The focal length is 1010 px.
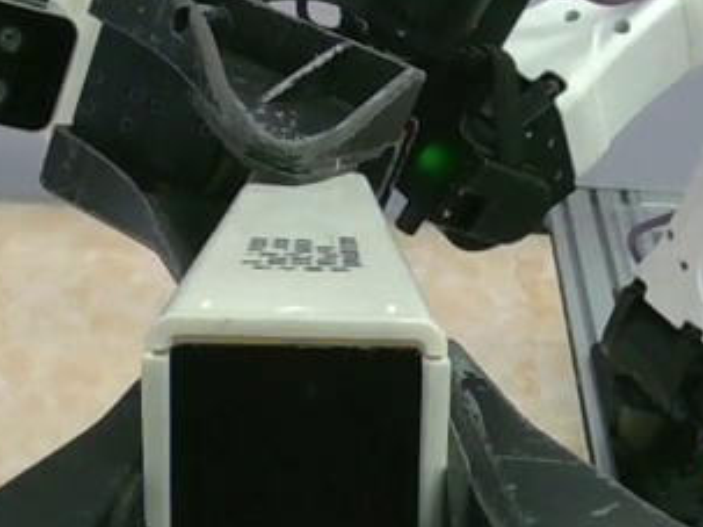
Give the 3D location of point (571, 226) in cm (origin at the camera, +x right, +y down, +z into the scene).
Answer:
(20.3, -3.5, 93.6)

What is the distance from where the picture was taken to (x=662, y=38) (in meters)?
0.429

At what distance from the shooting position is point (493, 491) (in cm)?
9.9

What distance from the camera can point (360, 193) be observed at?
0.658ft

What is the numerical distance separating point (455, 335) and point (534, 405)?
9.0cm

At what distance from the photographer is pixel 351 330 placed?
9.8 cm

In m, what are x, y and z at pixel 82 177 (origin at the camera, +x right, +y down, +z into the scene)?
(-0.081, -0.026, 0.297)

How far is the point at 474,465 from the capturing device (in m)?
0.109

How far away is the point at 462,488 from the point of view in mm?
103

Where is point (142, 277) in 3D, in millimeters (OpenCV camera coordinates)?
(-181, 12, 862)

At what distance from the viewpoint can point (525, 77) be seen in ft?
1.341

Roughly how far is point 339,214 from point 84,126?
155 millimetres

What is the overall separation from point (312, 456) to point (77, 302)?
0.771 metres

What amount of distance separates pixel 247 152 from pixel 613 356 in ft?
1.639

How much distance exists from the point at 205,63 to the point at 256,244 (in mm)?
112

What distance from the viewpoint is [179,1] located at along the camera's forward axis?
10.32 inches

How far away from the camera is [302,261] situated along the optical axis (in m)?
0.129

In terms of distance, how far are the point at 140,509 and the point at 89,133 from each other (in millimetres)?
216
